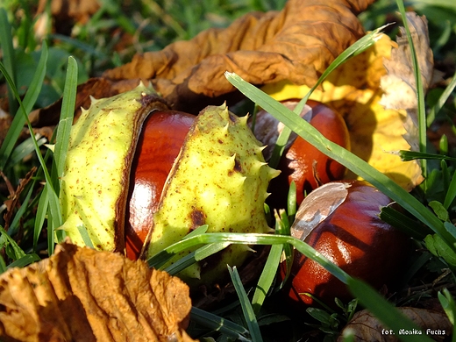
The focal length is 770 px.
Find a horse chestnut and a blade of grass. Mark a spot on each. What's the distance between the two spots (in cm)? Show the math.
Horse chestnut: at (162, 179), depth ≈ 19.4 cm
Blade of grass: at (343, 156), depth ≈ 18.6 cm
Offset in the image plane ≈ 4.4 cm
Depth offset = 19.4 − 18.6 = 0.8 cm
Distance = √(offset in the image plane² + depth offset²) = √(4.4² + 0.8²) = 4.5 cm
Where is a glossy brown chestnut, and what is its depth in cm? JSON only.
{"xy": [152, 172], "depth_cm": 19.5}
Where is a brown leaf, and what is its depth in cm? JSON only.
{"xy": [406, 77], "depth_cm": 23.8}
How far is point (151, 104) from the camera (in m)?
0.215
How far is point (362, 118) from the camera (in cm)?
25.6
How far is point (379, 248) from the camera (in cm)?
19.0
